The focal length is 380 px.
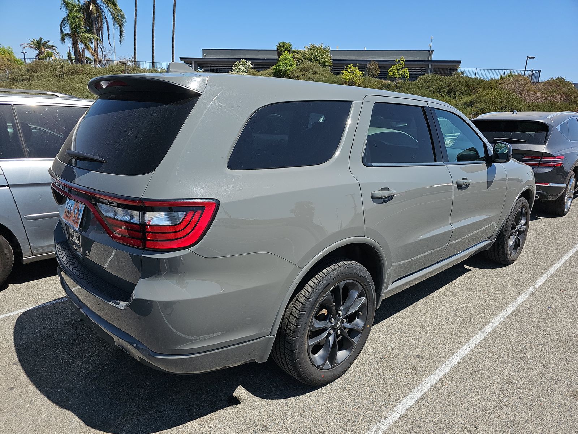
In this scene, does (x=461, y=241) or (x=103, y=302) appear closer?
(x=103, y=302)

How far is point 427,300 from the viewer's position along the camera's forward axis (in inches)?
147

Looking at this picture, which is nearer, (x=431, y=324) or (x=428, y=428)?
(x=428, y=428)

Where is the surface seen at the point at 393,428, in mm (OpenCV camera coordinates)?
(585, 1183, 2160)

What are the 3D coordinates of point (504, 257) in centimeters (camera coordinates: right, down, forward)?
(255, 48, 456)

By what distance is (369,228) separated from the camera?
8.10 ft

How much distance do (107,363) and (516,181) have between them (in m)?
4.37

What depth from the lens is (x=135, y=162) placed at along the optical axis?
72.7 inches

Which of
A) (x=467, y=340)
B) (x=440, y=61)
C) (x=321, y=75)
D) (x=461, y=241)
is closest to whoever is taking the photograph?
(x=467, y=340)

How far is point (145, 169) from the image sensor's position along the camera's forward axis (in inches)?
70.2

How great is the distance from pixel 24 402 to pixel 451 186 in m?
3.34

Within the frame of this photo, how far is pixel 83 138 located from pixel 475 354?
3.08 meters

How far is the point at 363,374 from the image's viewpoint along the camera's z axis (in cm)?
262

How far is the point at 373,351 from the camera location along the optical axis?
9.43ft

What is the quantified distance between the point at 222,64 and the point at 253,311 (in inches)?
1820

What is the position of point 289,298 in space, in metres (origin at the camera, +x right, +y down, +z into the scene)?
(0.00, 0.45, 2.12)

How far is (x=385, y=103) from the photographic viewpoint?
287 cm

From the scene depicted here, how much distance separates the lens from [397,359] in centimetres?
278

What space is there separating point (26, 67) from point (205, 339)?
37.4 metres

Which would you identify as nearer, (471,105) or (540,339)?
(540,339)

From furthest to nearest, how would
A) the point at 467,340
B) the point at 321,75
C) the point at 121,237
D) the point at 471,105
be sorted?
the point at 321,75, the point at 471,105, the point at 467,340, the point at 121,237

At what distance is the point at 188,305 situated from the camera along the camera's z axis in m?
1.74

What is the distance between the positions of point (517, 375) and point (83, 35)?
153 feet
